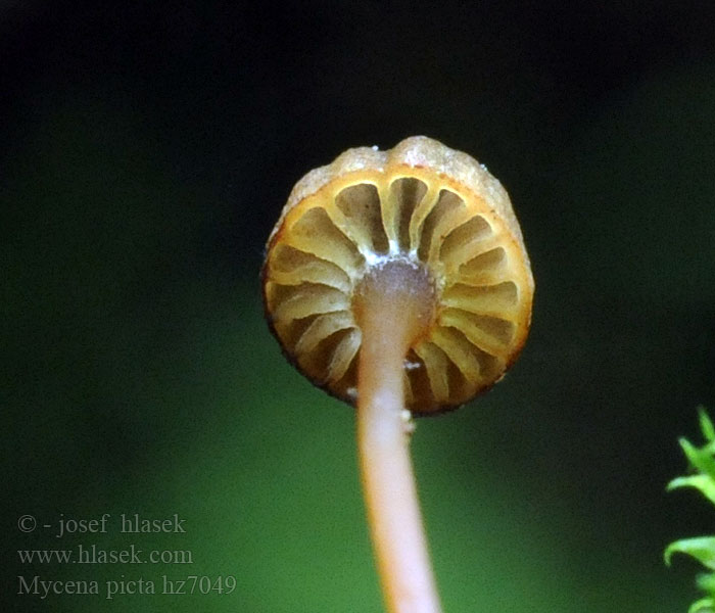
line length the mushroom near (397,316) to pixel (135,262): 11 millimetres
depth reading for the mushroom: 34 millimetres
pixel (445,0) depth from viewpoint: 40 millimetres
distance from pixel (457,491) to pixel (142,484): 10 millimetres
estimated depth of pixel (135,262): 42 millimetres
pixel (457,491) observed depth: 41 millimetres
